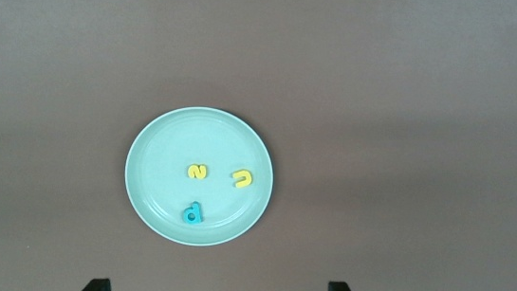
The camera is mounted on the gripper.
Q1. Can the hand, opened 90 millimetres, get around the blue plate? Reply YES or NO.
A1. NO

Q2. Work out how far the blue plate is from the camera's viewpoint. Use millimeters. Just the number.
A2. 508

